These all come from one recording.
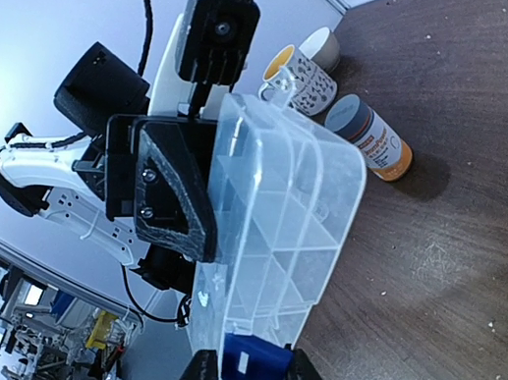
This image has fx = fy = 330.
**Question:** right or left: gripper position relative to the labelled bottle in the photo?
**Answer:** left

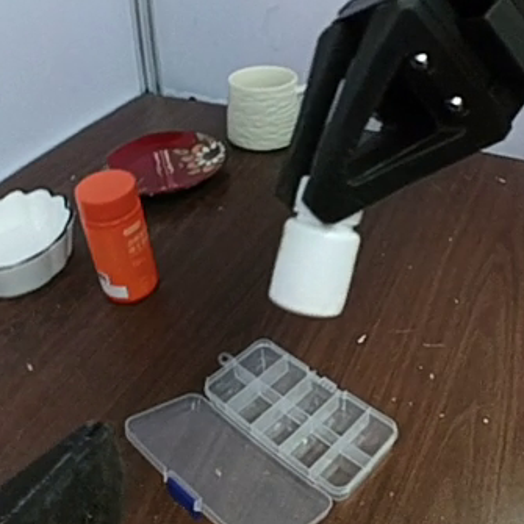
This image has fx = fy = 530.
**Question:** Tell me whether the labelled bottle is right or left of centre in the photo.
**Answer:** left

